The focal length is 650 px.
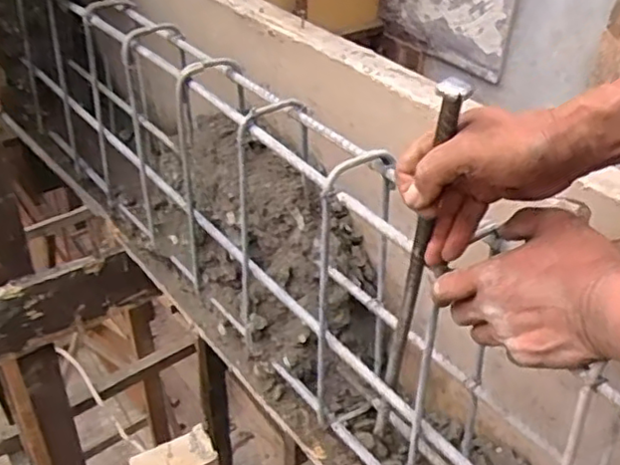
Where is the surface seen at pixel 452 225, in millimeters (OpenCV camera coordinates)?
(107, -5, 488)

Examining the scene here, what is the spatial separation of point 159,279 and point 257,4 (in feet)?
1.45

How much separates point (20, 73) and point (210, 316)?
70.8 centimetres

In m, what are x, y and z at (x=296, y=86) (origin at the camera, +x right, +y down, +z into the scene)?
(-0.018, -0.189, 0.843)

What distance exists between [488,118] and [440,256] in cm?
12.6

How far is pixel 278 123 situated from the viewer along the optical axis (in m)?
0.85

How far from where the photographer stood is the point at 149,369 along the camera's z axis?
222.3 centimetres

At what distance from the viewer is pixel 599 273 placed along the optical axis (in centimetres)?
42.3

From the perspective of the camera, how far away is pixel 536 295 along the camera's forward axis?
441mm

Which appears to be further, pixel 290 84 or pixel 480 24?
pixel 480 24

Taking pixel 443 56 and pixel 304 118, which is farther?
pixel 443 56

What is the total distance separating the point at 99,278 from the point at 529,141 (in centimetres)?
85.3

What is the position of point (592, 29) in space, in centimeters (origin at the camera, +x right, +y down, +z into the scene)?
(63.3, -45.5, 145.7)

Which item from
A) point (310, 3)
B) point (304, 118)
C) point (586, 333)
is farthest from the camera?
point (310, 3)

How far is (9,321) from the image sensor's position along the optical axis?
1.02 m

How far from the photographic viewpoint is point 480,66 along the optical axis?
1660 mm

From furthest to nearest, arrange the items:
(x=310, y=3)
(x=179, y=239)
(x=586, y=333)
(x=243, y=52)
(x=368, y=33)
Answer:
(x=368, y=33) > (x=310, y=3) > (x=179, y=239) > (x=243, y=52) > (x=586, y=333)

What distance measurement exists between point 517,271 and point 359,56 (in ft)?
1.28

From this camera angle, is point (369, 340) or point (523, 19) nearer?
point (369, 340)

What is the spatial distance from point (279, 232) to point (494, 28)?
1024 millimetres

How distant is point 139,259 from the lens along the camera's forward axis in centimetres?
106.4

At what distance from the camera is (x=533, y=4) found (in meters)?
1.46

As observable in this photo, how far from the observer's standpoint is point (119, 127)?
1.24m
